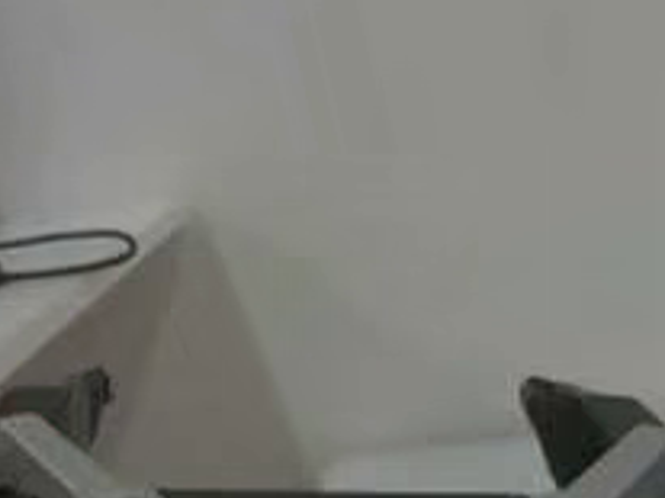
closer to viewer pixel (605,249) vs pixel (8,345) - pixel (8,345)
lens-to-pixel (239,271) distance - 30.6 inches
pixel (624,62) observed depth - 27.1 inches
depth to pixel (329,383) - 31.0 inches
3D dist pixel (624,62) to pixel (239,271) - 12.0 inches
